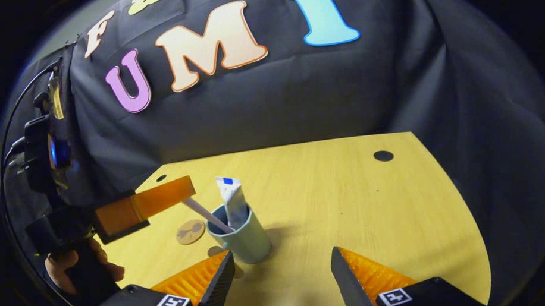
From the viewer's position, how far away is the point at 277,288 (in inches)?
7.84

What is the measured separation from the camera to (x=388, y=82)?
0.473 meters

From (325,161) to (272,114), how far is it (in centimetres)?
25.8

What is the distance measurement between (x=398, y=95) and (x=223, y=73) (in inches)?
22.50

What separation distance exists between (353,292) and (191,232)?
0.385m

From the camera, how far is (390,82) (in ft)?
1.548

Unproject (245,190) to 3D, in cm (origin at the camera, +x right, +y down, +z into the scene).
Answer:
(-6.9, 10.6, 46.9)

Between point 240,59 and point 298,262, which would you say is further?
point 240,59

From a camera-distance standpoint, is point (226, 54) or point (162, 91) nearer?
point (226, 54)

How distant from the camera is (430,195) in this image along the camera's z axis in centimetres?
25.6

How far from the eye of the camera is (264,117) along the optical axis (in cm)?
62.6

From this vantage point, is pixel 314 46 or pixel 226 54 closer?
pixel 314 46

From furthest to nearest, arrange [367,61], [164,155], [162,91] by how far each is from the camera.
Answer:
[164,155] → [162,91] → [367,61]

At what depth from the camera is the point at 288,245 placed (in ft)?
0.891

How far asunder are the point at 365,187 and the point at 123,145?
3.626 ft

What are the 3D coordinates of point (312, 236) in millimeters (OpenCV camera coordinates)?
(63, 152, 274)

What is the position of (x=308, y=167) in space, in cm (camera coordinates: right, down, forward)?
(9.3, 4.1, 48.3)

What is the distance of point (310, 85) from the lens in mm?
536

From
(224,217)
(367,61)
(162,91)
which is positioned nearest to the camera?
(224,217)

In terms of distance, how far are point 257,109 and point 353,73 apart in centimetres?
32.9

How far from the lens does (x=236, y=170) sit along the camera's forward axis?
1.931 ft

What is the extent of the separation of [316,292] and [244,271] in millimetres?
121

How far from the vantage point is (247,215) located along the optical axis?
261mm
